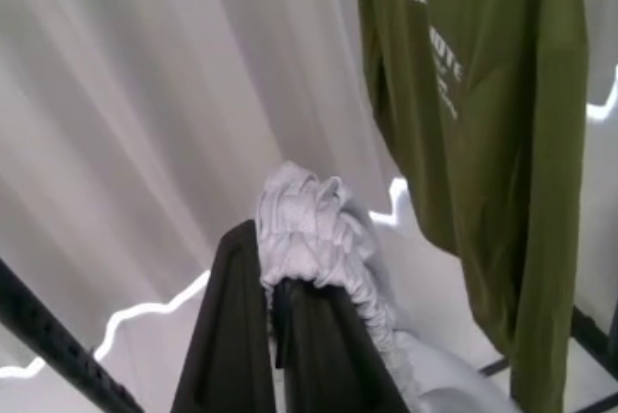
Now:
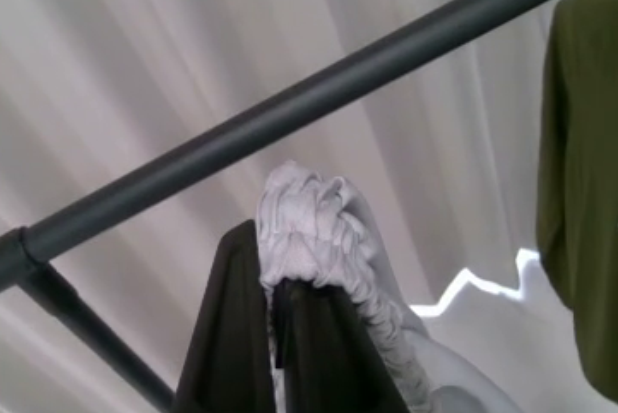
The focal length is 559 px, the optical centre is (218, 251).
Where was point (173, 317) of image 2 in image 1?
[32, 232]
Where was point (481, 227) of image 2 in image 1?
[352, 147]
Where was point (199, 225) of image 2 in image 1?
[51, 120]
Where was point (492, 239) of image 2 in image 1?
[361, 160]
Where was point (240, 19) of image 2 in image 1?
out of view
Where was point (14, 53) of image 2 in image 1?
out of view
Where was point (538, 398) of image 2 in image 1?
[403, 310]
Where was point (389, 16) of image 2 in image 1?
out of view
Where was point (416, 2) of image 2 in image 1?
out of view
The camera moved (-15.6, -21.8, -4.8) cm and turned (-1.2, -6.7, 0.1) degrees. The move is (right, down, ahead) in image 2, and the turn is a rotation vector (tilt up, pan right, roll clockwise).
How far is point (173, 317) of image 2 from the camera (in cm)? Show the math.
In image 1: (32, 232)
Lens distortion: small
Without the rotation = (32, 232) rotated by (1.2, 6.7, -0.1) degrees = (102, 221)
Parallax in y = 221 − 317 = -96 px
Pixels from centre = 221 − 251 = -30 px
Depth = (focal length × move down − pixels from centre × move ahead) / parallax = (559 × (-21.8) − (-30) × (-4.8)) / (-96) = (-12186.2 − 144) / (-96) = -12330.2 / (-96) = 128.4 cm
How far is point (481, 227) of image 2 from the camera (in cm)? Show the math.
In image 1: (352, 147)
Lens distortion: small
Without the rotation = (352, 147) rotated by (1.2, 6.7, -0.1) degrees = (424, 131)
Parallax in y = 131 − 227 = -96 px
Pixels from centre = 131 − 251 = -120 px
Depth = (focal length × move down − pixels from centre × move ahead) / parallax = (559 × (-21.8) − (-120) × (-4.8)) / (-96) = (-12186.2 − 576) / (-96) = -12762.2 / (-96) = 132.9 cm
